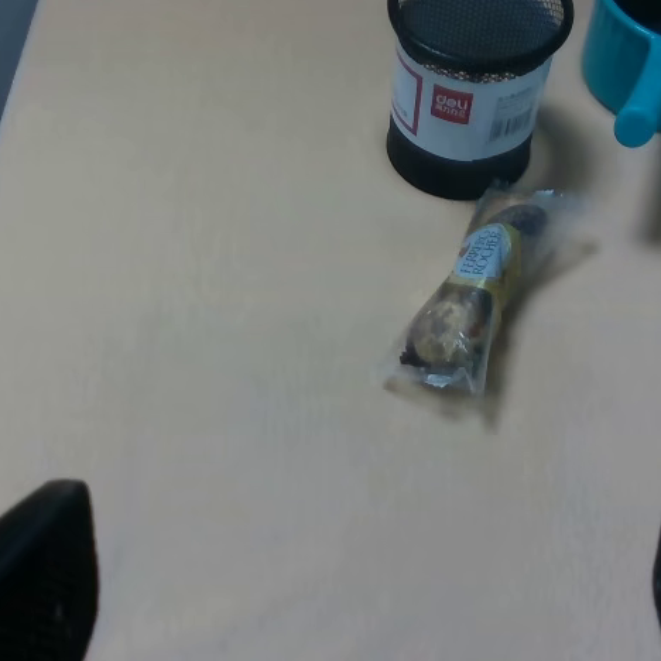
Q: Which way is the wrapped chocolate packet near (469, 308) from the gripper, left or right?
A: right
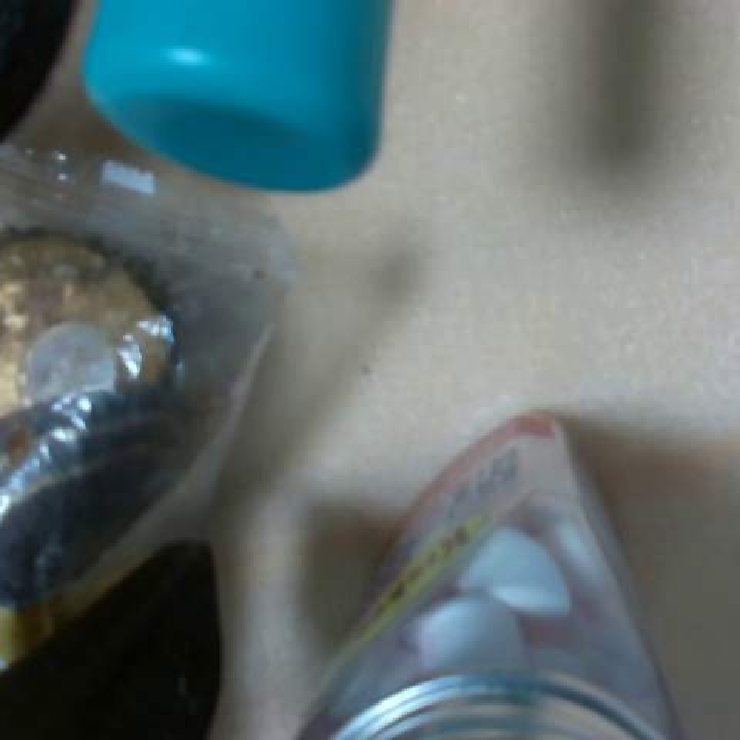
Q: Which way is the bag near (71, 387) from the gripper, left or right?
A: left
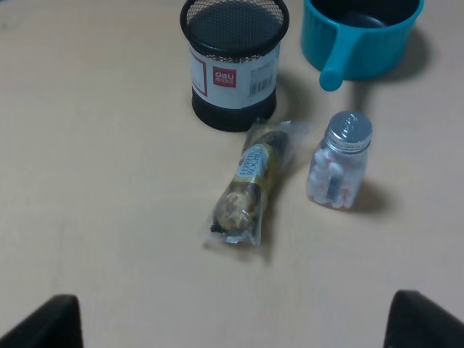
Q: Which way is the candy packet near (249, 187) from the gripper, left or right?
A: right
